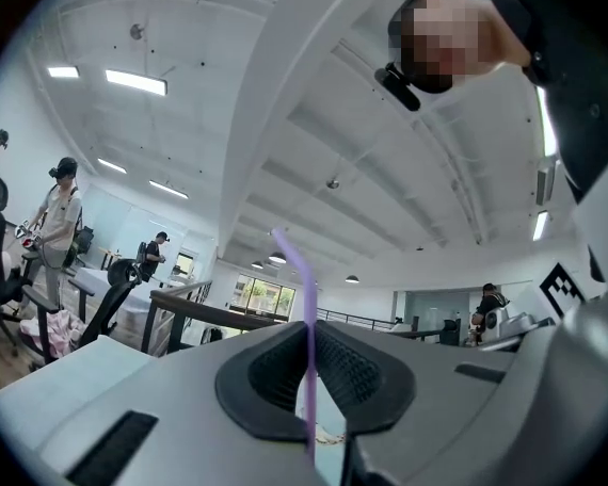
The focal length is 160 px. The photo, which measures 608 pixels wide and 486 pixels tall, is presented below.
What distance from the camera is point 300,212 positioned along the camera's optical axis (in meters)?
4.682

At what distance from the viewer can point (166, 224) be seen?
395.6cm

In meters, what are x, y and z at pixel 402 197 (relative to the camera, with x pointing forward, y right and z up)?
(3.089, 2.139, 1.003)

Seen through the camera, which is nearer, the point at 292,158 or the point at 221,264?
the point at 292,158

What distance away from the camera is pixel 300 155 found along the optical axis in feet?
9.329

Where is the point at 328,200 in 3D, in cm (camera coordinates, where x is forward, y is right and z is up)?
(384.6, 58.5, 104.0)

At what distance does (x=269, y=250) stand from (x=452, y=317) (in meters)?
7.804

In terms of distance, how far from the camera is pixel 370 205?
3736 millimetres

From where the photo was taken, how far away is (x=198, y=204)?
4.630m

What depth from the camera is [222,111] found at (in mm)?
2131

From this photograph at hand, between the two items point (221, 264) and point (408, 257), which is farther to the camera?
point (221, 264)

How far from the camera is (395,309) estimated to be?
5.208 meters

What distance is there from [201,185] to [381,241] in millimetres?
6084

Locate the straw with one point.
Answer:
(310,302)

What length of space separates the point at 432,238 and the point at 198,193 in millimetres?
7297

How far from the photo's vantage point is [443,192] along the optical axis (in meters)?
2.553

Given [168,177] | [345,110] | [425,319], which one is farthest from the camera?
[425,319]

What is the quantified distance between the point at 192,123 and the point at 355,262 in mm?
6946
